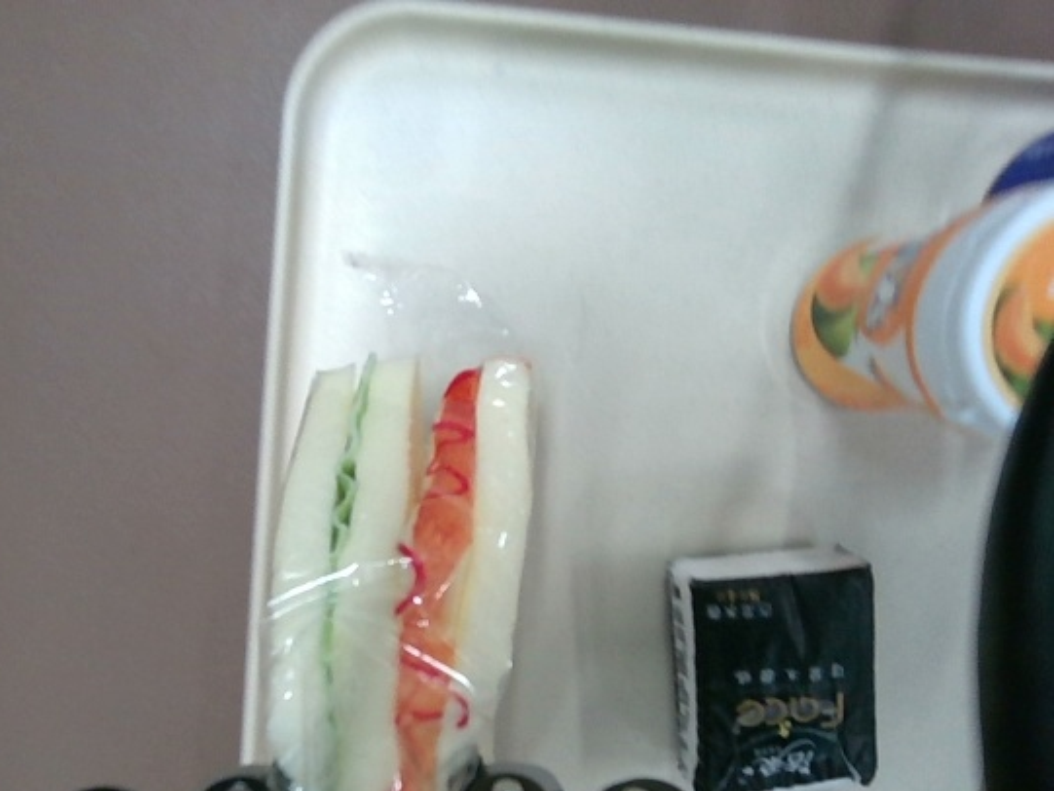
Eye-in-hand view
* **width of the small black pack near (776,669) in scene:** 2.1in
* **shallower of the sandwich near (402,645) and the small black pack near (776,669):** the sandwich
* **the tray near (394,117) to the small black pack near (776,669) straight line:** 7.6in
